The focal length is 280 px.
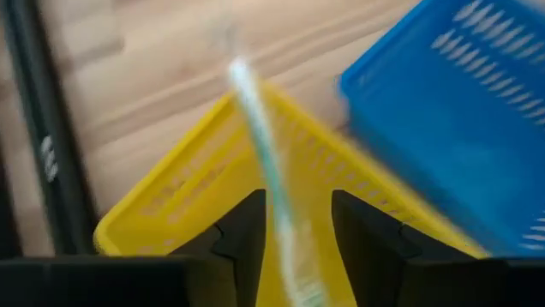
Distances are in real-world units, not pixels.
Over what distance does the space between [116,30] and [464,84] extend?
0.274 m

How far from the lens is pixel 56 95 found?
0.206 metres

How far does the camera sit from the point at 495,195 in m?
0.179

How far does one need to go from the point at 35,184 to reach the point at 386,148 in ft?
0.801

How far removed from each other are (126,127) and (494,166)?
261 millimetres

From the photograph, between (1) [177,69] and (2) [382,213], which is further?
(1) [177,69]

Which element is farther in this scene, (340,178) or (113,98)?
(113,98)

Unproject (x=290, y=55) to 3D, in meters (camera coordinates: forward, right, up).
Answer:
(0.216, 0.014, 0.076)

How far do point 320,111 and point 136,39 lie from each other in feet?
0.521

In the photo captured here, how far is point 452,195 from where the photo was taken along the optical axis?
0.158 metres

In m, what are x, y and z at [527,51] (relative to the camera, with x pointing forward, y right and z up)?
(0.171, 0.160, 0.064)

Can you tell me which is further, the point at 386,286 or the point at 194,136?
the point at 194,136

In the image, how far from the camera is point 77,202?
18.0cm

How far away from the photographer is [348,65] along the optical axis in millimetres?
212

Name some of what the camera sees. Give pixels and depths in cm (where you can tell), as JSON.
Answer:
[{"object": "yellow basket", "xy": [170, 201], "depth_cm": 16.4}, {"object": "thin pale toothbrush", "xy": [271, 165]}, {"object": "blue basket", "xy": [463, 111], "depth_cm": 19.4}]

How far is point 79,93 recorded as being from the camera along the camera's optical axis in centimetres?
21.5

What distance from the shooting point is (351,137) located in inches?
7.79

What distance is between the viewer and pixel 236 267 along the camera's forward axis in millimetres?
61
